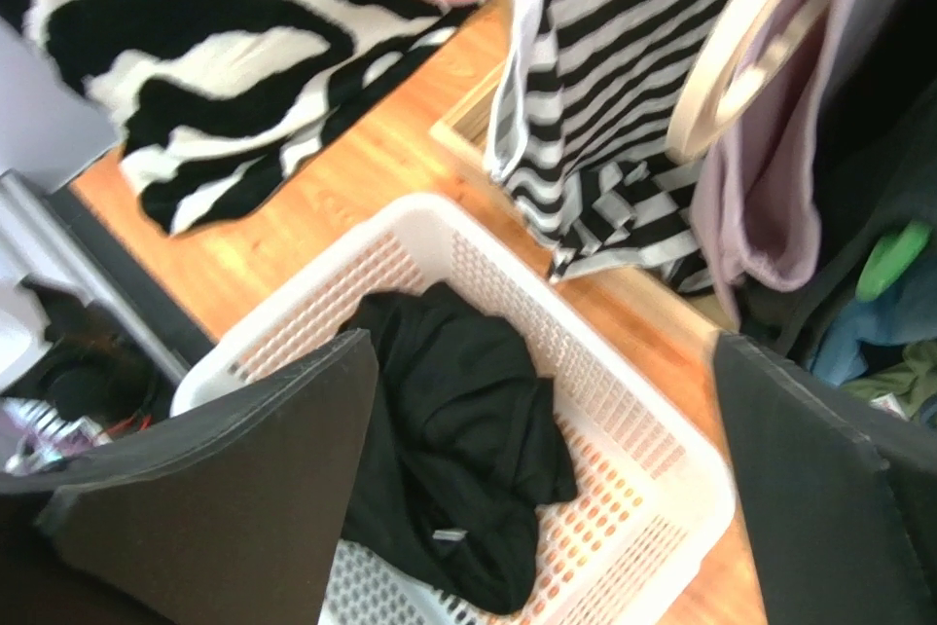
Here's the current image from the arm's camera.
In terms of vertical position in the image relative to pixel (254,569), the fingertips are further up.
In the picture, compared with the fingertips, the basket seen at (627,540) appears lower.
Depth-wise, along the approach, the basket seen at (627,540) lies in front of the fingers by 6.8 cm.
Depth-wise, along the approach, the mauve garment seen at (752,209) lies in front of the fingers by 14.0 cm.
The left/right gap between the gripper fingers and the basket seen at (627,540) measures 6.6 cm to the right.
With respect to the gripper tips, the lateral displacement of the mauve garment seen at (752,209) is 10.4 cm to the right.
